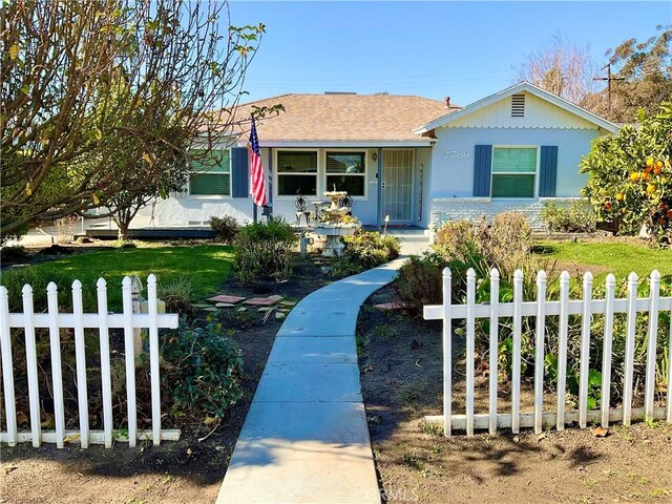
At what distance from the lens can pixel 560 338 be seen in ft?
12.9

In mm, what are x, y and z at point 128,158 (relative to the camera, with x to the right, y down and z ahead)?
(-1697, -769, 4652)

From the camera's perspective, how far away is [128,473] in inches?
137

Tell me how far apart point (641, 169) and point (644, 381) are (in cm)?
199

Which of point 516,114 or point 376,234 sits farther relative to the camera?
point 516,114

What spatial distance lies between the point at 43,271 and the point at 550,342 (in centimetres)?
526

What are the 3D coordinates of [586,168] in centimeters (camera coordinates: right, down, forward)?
(523, -174, 1187)

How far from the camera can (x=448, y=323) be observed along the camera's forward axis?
12.8ft

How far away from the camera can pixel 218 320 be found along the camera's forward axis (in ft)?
23.0

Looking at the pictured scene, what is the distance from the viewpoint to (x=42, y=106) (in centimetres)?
419

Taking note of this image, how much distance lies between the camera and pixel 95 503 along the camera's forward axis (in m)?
3.14

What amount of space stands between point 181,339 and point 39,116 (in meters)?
2.07

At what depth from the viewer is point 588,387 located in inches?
168

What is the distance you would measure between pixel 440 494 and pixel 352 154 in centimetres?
1598

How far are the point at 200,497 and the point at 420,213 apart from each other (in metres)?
16.2

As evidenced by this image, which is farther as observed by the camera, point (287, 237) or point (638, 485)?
point (287, 237)

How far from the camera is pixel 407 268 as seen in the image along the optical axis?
7.42 metres

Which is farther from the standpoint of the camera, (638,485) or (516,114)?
(516,114)

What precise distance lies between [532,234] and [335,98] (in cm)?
998

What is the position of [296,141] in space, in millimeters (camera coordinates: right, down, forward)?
(-1167, -3282, 16844)

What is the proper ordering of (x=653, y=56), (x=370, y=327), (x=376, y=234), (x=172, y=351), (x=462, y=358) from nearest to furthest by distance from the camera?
(x=172, y=351) < (x=462, y=358) < (x=370, y=327) < (x=376, y=234) < (x=653, y=56)

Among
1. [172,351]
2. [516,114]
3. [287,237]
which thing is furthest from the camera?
[516,114]

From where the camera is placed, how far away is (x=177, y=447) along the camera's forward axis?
3.76 m
